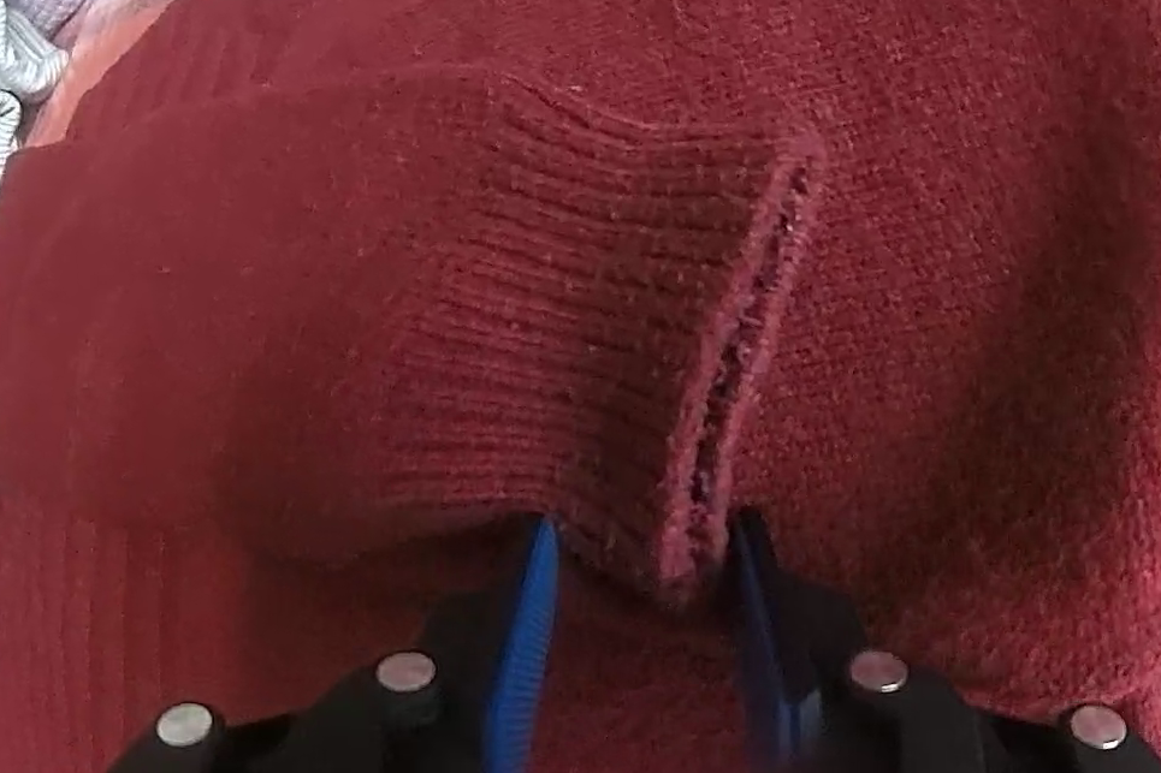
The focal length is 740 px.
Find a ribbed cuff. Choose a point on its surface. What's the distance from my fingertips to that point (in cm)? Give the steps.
Where the fingertips would meet: at (653, 562), depth: about 12.9 cm
Ribbed cuff: at (591, 352), depth: about 11.0 cm
Forward = object depth - fingertip depth = 11.0 - 12.9 = -1.9 cm
Right of the fingertips: about -0.9 cm
Down from the fingertips: about -3.7 cm
Straight-line distance = sqrt(forward^2 + right^2 + down^2) = sqrt((-1.9)^2 + (-0.9)^2 + (-3.7)^2) = 4.3 cm
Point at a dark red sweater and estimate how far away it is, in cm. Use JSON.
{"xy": [792, 146], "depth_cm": 10.7}
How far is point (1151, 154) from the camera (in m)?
0.084
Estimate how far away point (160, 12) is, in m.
0.285
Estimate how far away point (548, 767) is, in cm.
12.1
